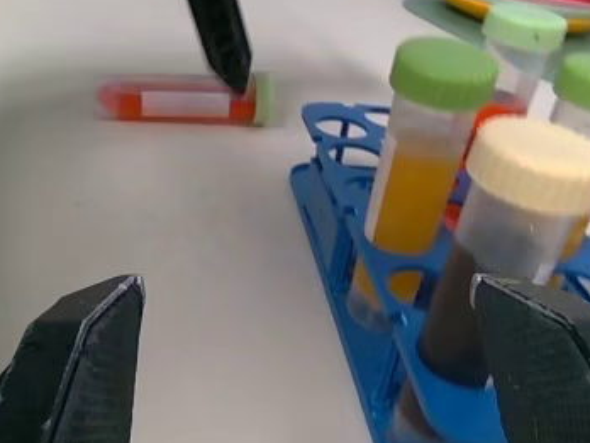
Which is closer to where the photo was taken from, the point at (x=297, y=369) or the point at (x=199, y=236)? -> point at (x=297, y=369)
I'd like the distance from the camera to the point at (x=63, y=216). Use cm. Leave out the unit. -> 32.0
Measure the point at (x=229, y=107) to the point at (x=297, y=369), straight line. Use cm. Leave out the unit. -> 22.3
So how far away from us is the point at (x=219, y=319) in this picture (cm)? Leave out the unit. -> 27.5
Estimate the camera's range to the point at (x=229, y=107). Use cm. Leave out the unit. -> 43.4
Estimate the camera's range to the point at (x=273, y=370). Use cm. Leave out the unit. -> 25.5
